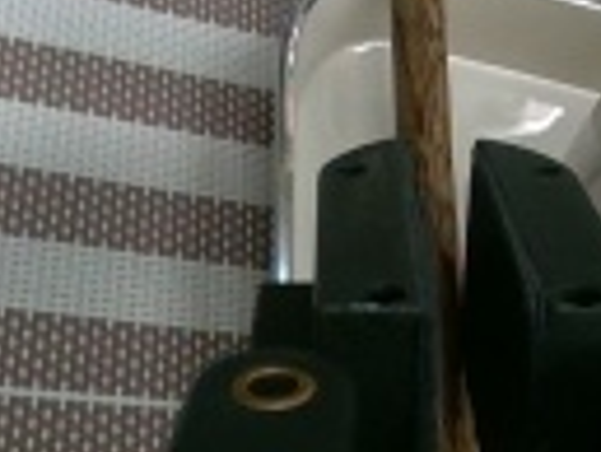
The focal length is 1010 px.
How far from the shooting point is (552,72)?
201 millimetres

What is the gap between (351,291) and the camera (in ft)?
0.266

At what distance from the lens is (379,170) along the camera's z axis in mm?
101

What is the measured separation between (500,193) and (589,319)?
0.021m

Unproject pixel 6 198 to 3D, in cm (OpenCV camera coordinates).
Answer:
(-4.4, -0.4, 15.5)

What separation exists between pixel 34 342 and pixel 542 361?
91 millimetres

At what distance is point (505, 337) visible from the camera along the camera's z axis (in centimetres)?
8.5

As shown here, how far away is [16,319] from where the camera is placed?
0.149 m

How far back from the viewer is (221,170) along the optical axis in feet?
0.559

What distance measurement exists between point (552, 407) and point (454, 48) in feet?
0.415

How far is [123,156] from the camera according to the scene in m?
0.164

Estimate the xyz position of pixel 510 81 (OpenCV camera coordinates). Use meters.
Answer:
(0.042, -0.029, 0.199)

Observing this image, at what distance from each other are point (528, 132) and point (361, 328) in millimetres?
127

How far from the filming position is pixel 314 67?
0.179 m

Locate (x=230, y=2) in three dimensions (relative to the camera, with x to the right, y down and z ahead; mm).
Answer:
(-12, -41, 183)

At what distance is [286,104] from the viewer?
15.7 centimetres

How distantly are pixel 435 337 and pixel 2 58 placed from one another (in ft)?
0.351
